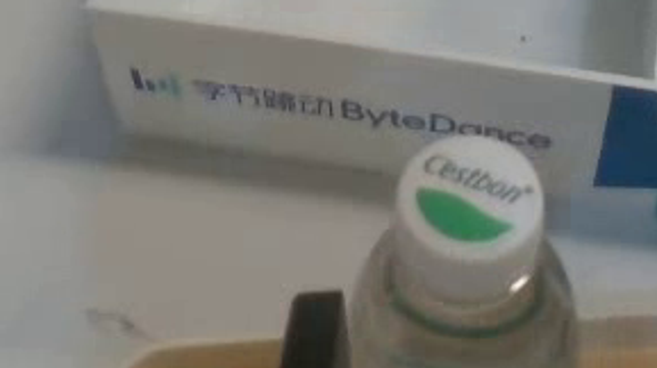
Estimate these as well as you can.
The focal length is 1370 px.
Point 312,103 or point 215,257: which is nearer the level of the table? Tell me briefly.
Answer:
It's point 215,257.
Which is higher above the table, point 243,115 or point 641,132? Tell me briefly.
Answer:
It's point 641,132.
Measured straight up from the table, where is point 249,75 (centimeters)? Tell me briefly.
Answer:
It's 5.4 cm up.
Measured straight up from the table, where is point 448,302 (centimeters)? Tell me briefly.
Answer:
It's 17.0 cm up.
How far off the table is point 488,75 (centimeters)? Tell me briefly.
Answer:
Its height is 7.5 cm.
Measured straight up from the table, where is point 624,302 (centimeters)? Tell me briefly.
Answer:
It's 0.0 cm up.
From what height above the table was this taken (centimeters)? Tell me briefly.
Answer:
The camera is at 44.5 cm.
